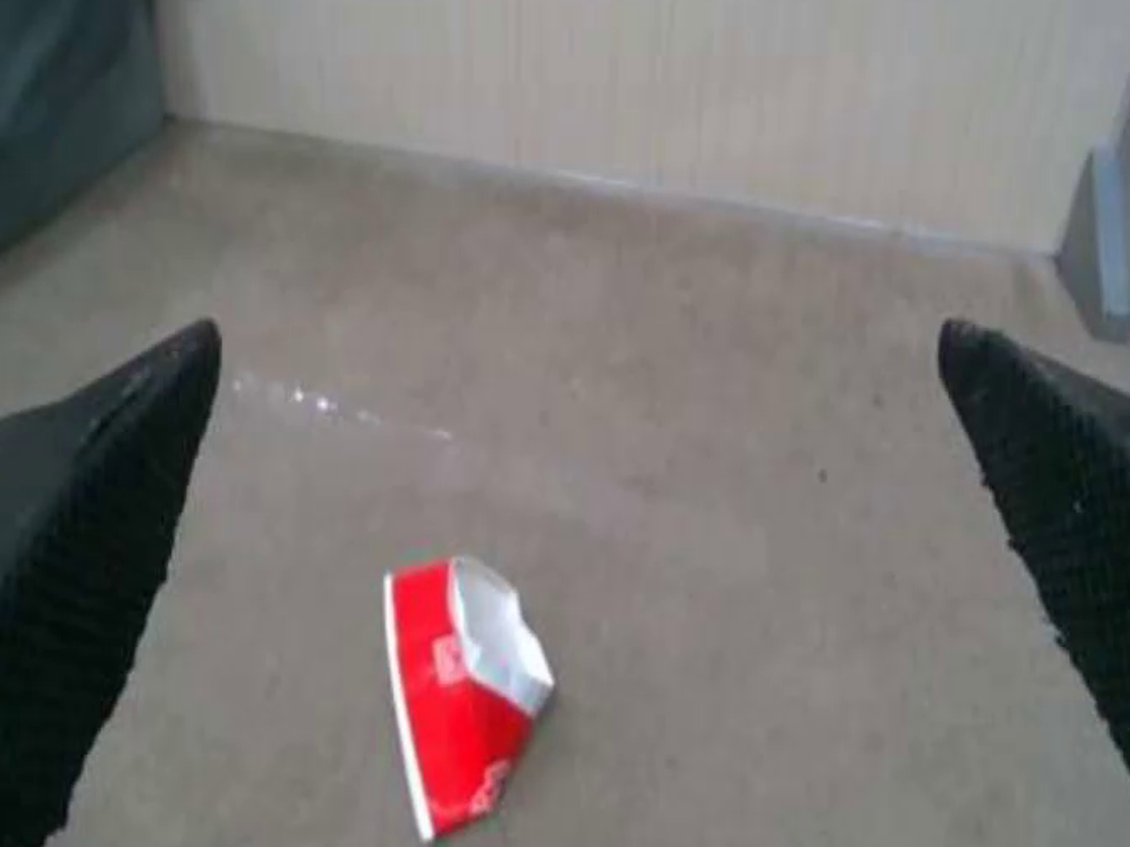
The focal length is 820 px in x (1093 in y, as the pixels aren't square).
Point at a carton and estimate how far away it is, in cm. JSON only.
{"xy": [463, 691], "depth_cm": 53.2}
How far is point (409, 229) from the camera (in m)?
1.019
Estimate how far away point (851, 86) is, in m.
0.952
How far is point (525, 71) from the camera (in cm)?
107.0
